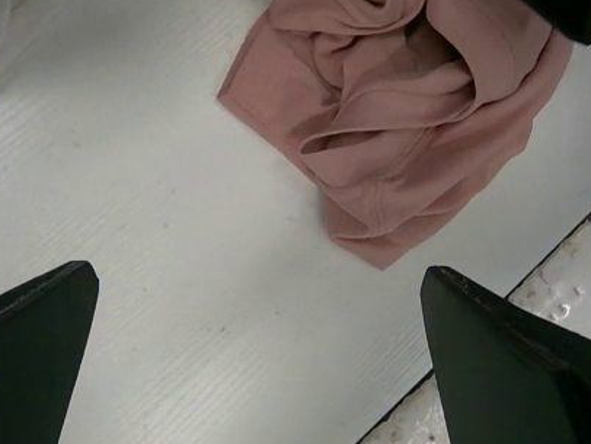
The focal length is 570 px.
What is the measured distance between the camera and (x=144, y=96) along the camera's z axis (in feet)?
1.071

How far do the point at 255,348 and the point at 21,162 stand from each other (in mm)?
177

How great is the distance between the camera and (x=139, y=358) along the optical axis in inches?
13.24

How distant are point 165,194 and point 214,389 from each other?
12.4cm

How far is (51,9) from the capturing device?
0.306m

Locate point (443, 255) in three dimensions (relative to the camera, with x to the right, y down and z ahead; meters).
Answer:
(0.101, 0.023, 0.396)

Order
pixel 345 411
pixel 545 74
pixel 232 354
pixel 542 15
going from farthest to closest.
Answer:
pixel 345 411, pixel 232 354, pixel 545 74, pixel 542 15

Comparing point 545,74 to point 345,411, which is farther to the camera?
point 345,411

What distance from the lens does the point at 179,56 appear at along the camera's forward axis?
0.331 meters

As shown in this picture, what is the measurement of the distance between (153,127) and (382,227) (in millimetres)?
146

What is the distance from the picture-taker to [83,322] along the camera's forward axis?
0.142 metres

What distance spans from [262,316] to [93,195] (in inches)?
4.95

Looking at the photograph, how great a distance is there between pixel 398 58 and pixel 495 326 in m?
0.268

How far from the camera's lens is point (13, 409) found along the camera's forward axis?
10.5 centimetres

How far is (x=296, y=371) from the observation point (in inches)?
14.49

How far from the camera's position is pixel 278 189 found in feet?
1.167

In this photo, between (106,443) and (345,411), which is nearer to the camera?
(106,443)

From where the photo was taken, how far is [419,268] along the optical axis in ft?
1.283

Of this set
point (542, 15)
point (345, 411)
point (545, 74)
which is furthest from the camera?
point (345, 411)

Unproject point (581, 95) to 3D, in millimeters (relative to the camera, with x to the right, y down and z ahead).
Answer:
(211, -94, 423)

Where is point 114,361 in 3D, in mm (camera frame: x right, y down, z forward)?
(-107, 82, 332)

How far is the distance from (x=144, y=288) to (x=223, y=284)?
47 mm

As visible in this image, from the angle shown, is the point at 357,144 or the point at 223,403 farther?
the point at 223,403
